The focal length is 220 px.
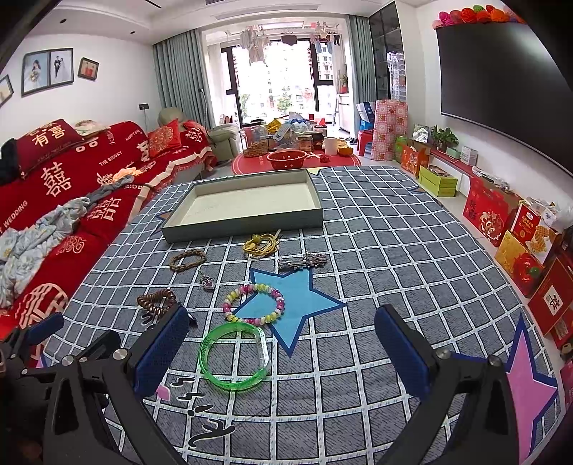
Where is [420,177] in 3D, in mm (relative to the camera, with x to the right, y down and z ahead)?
(1341, -640, 1727)

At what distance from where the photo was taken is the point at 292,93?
3.859 m

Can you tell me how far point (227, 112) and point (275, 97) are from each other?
1067mm

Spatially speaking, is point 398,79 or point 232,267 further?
point 398,79

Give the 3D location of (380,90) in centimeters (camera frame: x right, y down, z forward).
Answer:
(149.6, -231.4, 246.2)

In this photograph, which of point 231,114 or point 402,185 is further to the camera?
point 231,114

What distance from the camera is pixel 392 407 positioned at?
0.134 m

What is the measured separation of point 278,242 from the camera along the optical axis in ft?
1.110

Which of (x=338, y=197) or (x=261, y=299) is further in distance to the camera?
(x=338, y=197)

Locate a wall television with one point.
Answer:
(501, 79)

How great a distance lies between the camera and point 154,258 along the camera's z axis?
13.50 inches

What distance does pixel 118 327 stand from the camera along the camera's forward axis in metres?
0.227

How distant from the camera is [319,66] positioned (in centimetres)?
350.6

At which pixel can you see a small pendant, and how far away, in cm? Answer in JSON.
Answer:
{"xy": [207, 282], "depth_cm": 28.3}

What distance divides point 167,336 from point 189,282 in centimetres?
22.4

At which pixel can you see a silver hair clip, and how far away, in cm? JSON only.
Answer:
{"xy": [303, 260], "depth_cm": 29.7}

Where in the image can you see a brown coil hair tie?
(157, 299)

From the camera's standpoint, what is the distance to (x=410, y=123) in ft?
6.701

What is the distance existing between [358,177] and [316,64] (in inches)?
185.94

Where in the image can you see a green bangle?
[235, 356]

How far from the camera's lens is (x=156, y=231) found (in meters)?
0.421

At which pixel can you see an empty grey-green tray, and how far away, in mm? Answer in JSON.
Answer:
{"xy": [244, 224], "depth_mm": 354}

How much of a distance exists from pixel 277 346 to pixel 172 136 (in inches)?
92.40
